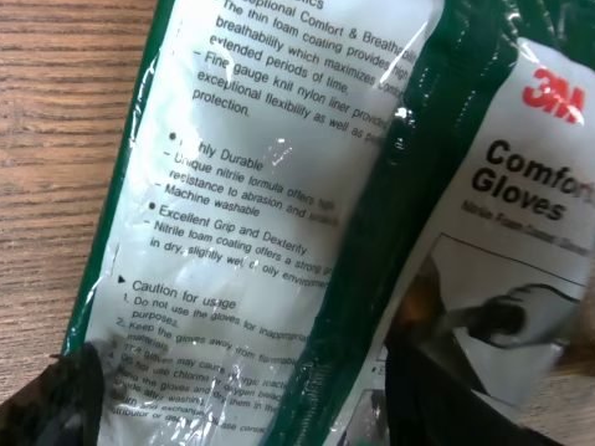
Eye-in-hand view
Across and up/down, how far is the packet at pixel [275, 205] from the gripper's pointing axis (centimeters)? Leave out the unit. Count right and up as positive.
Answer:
[0.6, 3.8]
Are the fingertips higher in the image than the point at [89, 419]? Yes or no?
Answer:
yes
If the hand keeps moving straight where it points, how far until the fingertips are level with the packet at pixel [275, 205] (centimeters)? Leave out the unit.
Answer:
0.8
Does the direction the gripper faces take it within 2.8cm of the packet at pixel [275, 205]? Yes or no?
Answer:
no
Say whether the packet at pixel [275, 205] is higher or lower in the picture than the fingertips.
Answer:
higher
